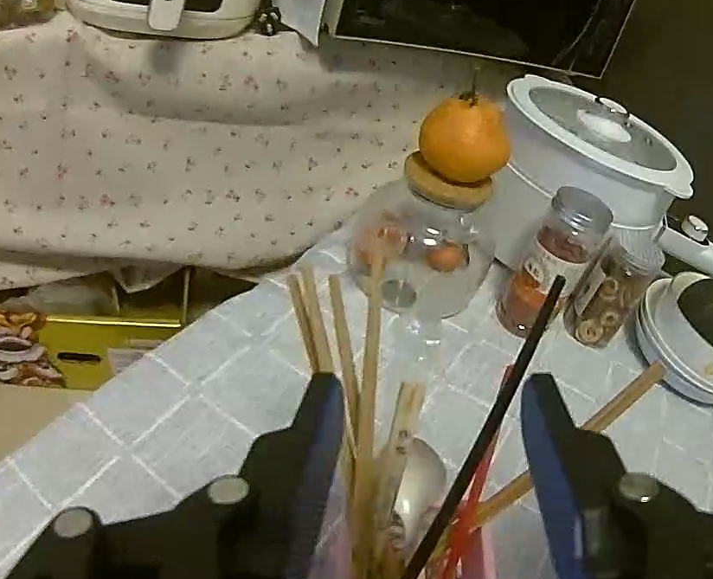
1. Which one is deeper in the image, the metal spoon at pixel x=416, y=481 or the surface at x=434, y=337?
The surface at x=434, y=337
2. From this vantage point, how far off is the surface at x=216, y=215?
0.625 meters
3. What's the distance between the white electric pot at pixel x=598, y=161 and the surface at x=595, y=449?
0.426 meters
4. Let me know the depth of the orange at pixel x=464, y=141.
0.411 meters
5. how far apart the metal spoon at pixel x=416, y=481 and the surface at x=271, y=288
0.277 meters
6. depth from camera for the white electric pot at pixel x=598, y=161
0.444 meters
7. how far apart the orange at pixel x=464, y=141 and the surface at x=434, y=337
0.178 meters
